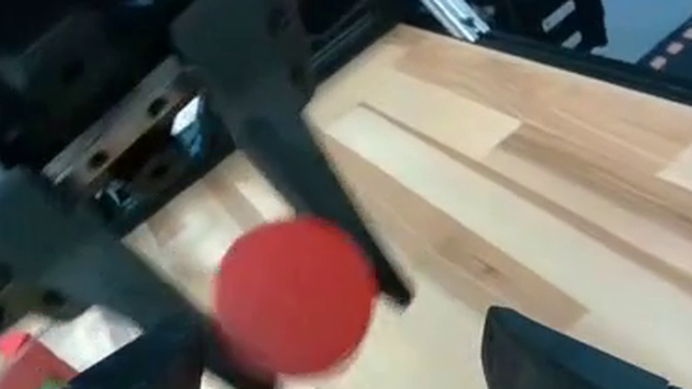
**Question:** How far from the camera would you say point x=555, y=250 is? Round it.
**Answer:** 34 cm

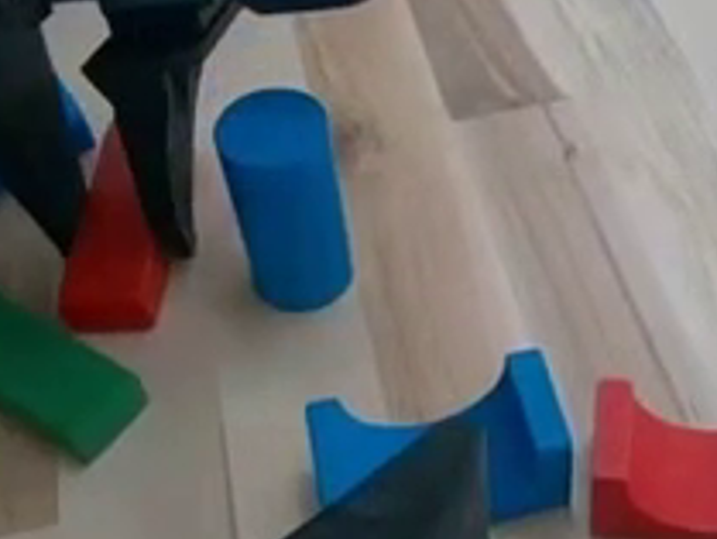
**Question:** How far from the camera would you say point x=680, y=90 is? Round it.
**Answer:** 37 cm

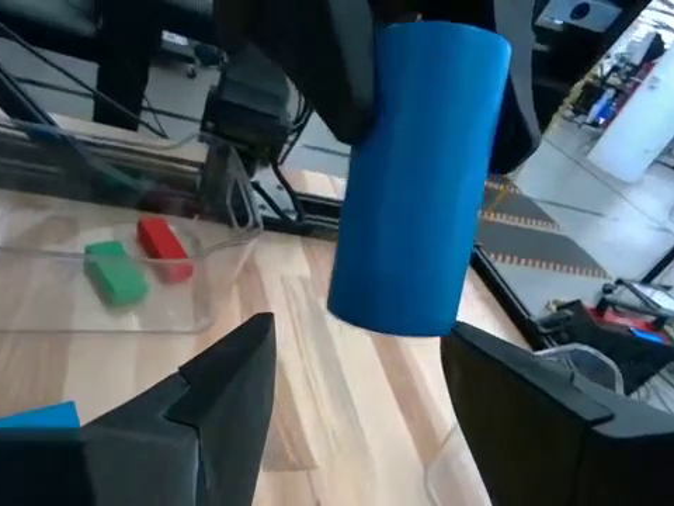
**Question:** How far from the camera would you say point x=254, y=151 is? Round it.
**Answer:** 48 cm

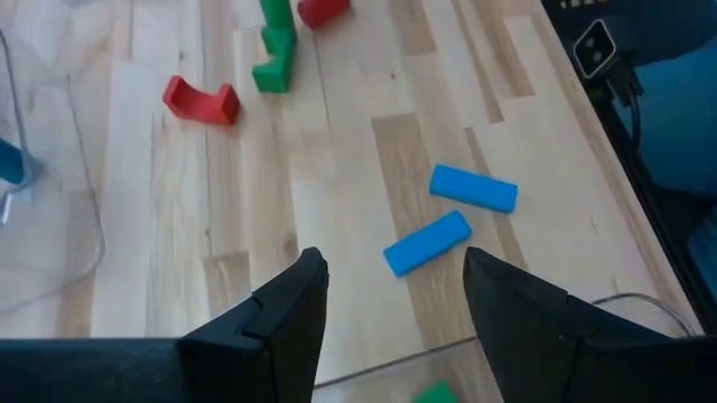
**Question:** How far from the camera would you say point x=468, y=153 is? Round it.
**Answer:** 35 cm

